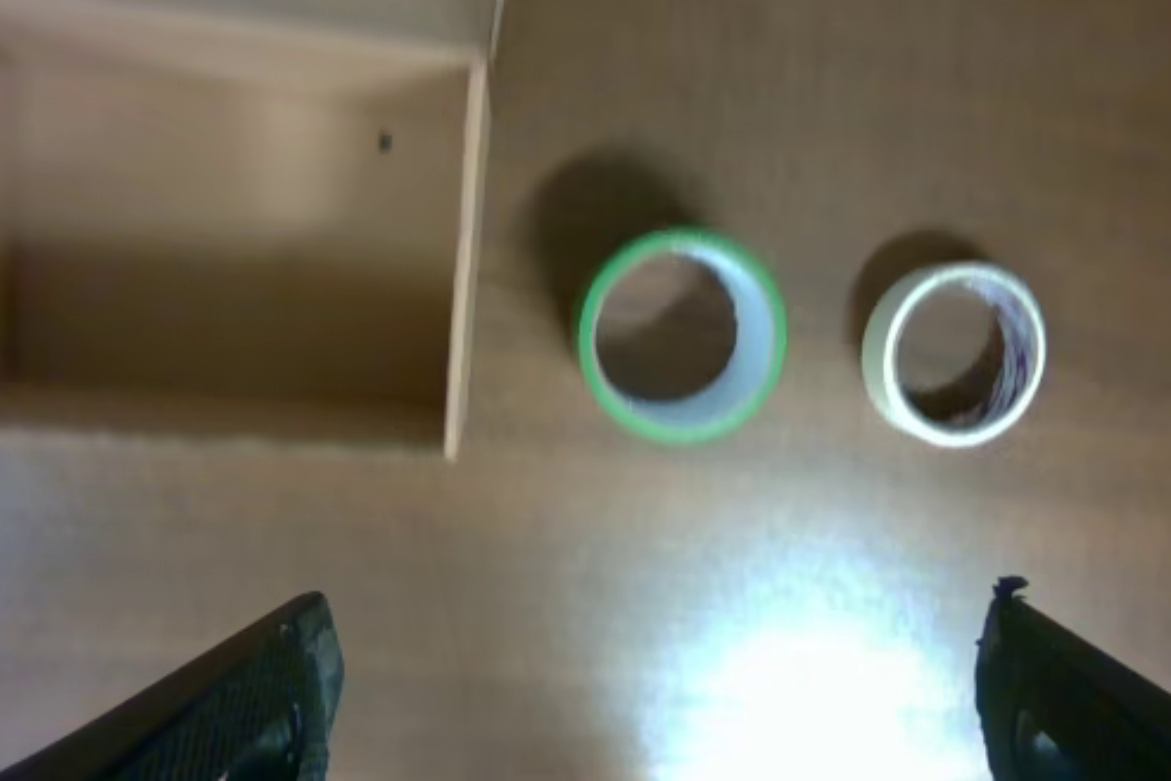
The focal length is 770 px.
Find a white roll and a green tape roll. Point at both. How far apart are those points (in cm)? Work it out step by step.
White roll: pixel (977, 426), depth ≈ 39.8 cm
Green tape roll: pixel (685, 421), depth ≈ 34.0 cm
Offset across the image ≈ 15.3 cm
Depth offset = 39.8 - 34.0 = 5.8 cm
Straight-line distance = √(offset across the image² + depth offset²) = √(15.3² + 5.8²) = 16.4 cm
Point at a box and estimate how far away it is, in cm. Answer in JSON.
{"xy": [200, 91], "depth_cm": 32.3}
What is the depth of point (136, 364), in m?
0.330
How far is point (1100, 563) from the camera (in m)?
0.447
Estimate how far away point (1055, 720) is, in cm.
7.8
